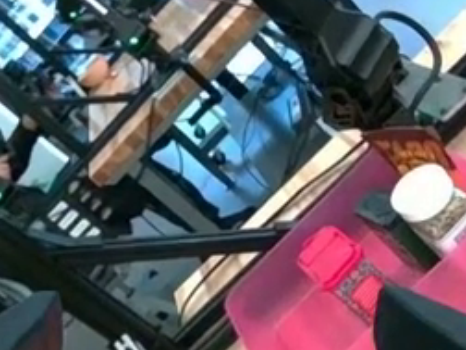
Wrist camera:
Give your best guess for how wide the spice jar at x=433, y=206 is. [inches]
around 1.7 inches
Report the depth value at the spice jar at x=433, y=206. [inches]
around 17.1 inches
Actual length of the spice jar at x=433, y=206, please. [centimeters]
around 6.3 centimeters
